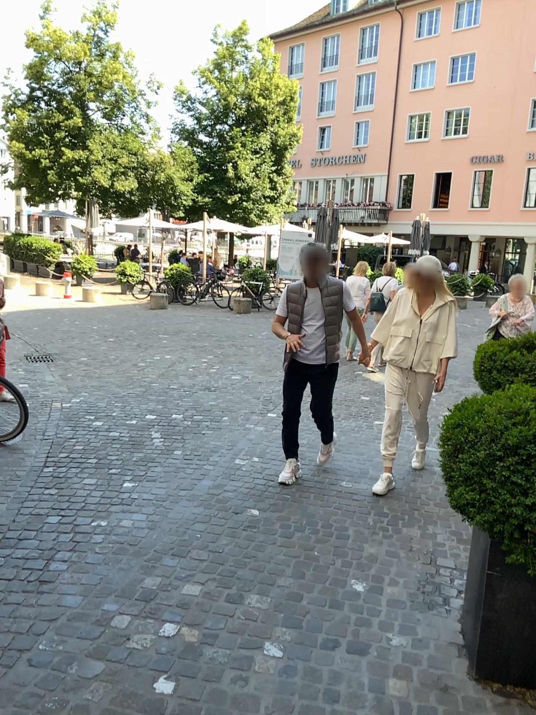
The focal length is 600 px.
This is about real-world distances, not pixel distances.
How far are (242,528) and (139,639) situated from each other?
119cm

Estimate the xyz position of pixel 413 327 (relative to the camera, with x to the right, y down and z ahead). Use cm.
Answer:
(103, -20, 426)

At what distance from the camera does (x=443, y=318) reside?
4.23m

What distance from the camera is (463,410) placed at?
2.46m

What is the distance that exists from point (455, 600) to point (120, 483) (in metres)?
2.36

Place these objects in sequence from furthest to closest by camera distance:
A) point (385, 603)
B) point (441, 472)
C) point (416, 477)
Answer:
1. point (416, 477)
2. point (385, 603)
3. point (441, 472)

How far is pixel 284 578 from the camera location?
3043 mm

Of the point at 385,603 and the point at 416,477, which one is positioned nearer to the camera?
the point at 385,603

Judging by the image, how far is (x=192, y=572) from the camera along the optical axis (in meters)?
3.05

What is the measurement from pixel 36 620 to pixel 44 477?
174cm

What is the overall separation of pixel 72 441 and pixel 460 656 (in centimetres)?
355

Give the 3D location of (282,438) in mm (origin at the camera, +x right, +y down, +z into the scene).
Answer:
(95, 619, 4438)

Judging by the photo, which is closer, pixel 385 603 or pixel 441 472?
pixel 441 472

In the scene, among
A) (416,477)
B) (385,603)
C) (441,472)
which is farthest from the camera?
(416,477)

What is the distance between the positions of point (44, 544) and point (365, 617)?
177 centimetres

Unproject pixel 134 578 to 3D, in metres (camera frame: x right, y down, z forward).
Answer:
(-0.67, 1.11, 2.96)

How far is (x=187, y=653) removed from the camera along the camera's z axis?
2.41 meters

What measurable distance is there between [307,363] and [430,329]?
2.97ft

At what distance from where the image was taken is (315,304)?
4.20 meters

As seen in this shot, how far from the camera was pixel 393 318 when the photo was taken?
4.32 meters

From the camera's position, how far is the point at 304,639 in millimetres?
2545

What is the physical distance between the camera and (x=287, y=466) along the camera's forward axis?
4.29m
